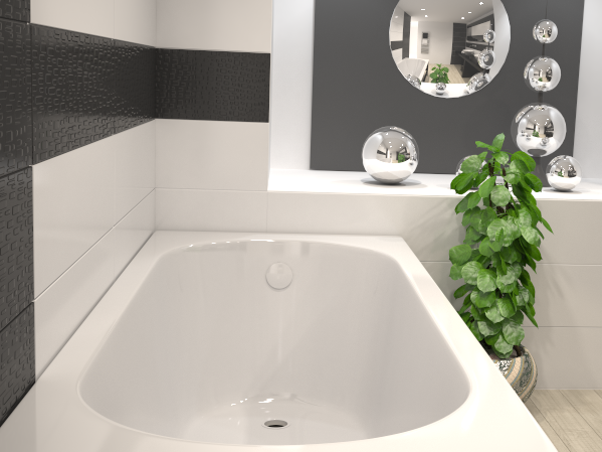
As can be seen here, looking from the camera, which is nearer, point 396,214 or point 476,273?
point 476,273

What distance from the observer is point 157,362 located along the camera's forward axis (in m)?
2.95

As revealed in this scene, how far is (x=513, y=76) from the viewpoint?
443 cm

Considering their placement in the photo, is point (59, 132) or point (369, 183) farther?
point (369, 183)

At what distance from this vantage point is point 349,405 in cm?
345

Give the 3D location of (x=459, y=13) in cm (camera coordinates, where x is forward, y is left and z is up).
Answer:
(433, -78, 105)

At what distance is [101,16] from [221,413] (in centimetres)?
164

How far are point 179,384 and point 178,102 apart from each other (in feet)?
3.64

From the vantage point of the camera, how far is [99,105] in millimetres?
2513

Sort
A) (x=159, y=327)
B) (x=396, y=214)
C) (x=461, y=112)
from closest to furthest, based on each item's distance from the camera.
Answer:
1. (x=159, y=327)
2. (x=396, y=214)
3. (x=461, y=112)

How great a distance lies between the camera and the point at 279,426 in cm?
343

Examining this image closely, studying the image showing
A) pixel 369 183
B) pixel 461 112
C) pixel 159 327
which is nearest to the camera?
pixel 159 327

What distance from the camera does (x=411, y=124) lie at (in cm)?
446

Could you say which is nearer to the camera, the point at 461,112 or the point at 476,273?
the point at 476,273

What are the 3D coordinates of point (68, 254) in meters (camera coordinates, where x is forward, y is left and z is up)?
(2.20, 0.55, -0.07)

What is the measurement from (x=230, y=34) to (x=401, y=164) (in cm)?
93

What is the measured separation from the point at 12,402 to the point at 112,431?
0.78 ft

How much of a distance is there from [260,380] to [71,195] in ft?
5.19

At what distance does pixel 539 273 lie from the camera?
3.77 meters

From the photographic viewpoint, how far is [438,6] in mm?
4328

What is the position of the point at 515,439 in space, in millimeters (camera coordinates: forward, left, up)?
(1637, -398, -397)

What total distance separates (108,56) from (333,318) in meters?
1.43

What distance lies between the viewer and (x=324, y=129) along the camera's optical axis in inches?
176
